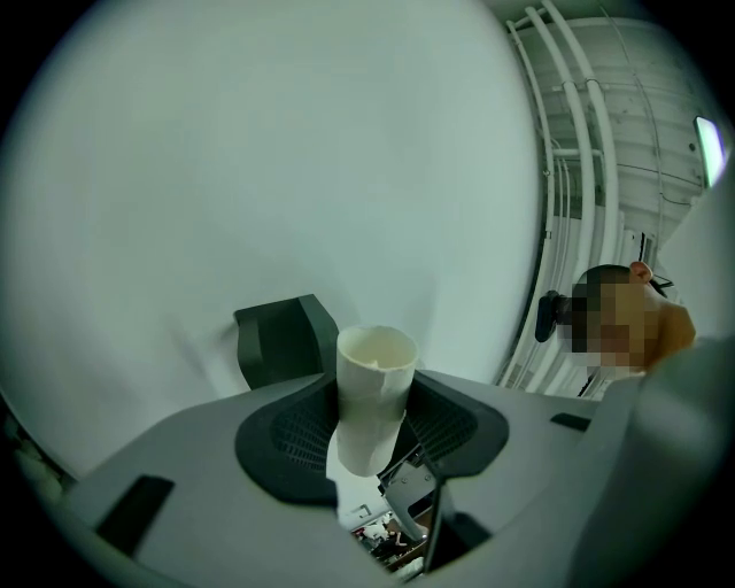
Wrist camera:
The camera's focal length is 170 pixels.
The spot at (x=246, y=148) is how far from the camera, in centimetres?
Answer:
12.4 centimetres
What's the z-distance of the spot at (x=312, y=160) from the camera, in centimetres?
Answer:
16.3 centimetres
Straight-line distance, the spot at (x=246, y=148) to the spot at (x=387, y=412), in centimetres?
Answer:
25.2 centimetres
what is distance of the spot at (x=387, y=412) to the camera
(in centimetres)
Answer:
7.7 centimetres
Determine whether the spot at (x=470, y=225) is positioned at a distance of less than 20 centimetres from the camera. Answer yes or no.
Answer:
no
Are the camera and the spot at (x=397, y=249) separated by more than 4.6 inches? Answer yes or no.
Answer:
yes
